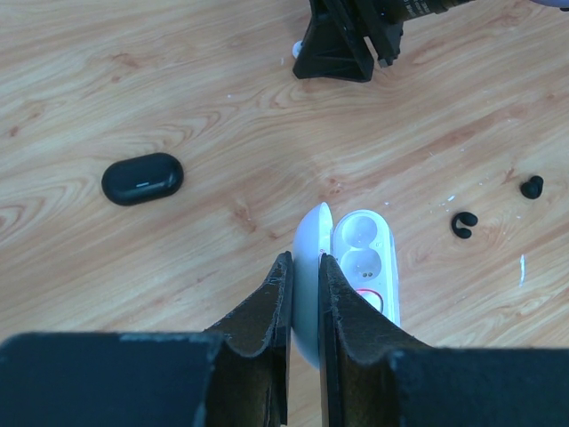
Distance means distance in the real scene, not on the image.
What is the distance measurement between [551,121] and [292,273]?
0.425m

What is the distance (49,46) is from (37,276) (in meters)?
0.206

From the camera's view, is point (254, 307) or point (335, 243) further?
point (335, 243)

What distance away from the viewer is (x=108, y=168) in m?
0.335

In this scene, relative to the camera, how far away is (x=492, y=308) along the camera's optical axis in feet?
1.226

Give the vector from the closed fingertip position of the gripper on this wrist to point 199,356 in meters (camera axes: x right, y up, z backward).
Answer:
(-0.017, 0.006, 0.115)

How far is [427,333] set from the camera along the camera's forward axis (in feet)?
1.191

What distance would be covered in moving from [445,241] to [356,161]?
0.121m

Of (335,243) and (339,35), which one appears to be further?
(339,35)

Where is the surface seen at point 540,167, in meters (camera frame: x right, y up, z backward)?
(0.281, 0.050, -0.401)

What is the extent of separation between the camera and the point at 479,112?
401 mm

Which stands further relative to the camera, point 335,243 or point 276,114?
point 276,114

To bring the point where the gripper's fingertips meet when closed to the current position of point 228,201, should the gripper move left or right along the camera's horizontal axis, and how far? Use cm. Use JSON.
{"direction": "left", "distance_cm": 6.1}

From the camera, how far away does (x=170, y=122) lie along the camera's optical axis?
364mm

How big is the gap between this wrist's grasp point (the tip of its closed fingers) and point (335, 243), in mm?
14

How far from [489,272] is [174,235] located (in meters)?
0.311

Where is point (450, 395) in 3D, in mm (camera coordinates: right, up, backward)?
(14, -15, -31)

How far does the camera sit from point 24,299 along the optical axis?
331 millimetres

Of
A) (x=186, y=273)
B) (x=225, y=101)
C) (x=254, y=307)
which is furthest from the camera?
(x=225, y=101)

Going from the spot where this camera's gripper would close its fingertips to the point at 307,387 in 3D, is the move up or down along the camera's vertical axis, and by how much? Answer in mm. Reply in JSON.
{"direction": "down", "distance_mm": 139}

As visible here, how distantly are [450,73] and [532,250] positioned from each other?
20.8 centimetres

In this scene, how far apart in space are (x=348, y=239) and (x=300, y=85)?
0.874 ft

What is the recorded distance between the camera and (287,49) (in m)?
0.387

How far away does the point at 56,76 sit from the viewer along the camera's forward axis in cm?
35.9

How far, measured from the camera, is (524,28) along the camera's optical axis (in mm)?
422

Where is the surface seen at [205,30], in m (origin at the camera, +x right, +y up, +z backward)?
(-0.076, 0.178, -0.380)

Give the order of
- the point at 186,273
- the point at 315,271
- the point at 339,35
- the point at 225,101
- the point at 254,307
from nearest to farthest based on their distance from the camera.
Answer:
1. the point at 254,307
2. the point at 315,271
3. the point at 339,35
4. the point at 186,273
5. the point at 225,101
